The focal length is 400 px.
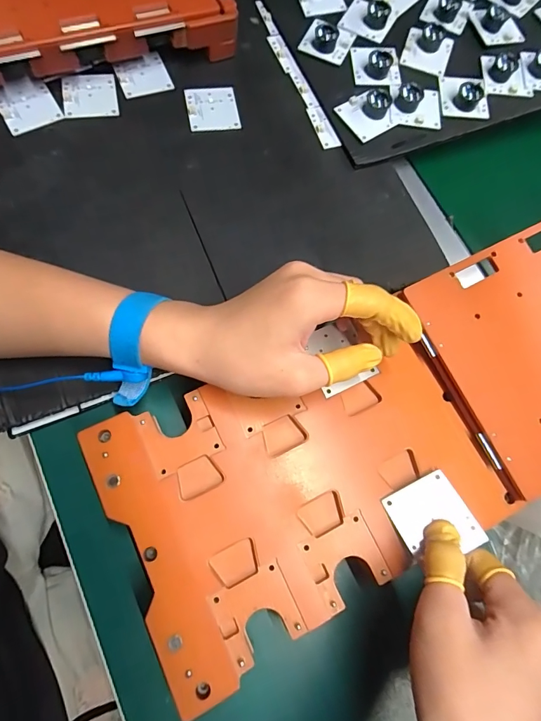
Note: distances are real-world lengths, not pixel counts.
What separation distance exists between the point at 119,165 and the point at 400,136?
24.8 centimetres

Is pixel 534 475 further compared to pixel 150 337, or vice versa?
pixel 534 475

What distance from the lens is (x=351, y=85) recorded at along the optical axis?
0.372m

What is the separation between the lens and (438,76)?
1.245ft

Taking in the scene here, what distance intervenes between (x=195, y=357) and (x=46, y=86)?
0.986 feet

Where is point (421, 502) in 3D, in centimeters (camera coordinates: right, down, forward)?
(9.6, 9.0, 25.2)

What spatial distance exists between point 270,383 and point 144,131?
264 millimetres

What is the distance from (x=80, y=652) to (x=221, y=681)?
26.8 cm

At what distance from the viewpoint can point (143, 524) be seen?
23.8cm

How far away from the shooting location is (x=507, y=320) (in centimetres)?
27.6

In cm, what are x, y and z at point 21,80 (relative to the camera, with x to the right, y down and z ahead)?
(-21.4, -24.0, 34.2)

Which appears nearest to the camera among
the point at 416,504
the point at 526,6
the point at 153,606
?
the point at 153,606

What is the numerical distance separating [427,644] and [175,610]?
13.5cm

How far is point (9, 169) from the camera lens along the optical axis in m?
0.314

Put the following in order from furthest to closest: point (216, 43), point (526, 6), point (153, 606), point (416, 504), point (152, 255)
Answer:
point (526, 6) > point (216, 43) > point (152, 255) > point (416, 504) > point (153, 606)

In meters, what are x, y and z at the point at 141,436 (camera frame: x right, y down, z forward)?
(-0.082, 0.049, 0.253)

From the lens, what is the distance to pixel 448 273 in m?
0.281

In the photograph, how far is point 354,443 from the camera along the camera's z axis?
26.7 cm

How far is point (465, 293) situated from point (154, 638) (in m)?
0.290

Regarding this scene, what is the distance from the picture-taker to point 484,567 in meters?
0.228

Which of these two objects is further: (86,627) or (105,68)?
(86,627)

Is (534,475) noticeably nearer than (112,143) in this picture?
Yes

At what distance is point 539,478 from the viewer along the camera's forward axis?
0.255 meters
